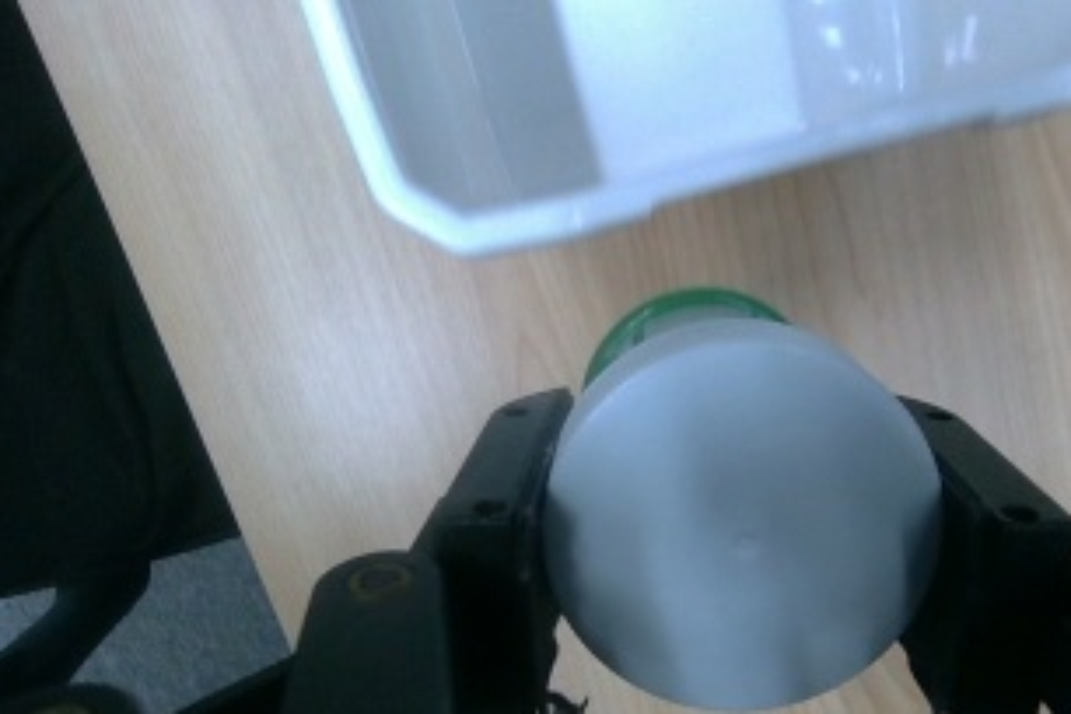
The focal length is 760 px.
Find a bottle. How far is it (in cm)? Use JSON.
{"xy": [743, 516], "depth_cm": 7.9}
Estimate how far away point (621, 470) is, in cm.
7.9
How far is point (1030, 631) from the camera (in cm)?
7.5
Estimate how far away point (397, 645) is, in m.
0.062
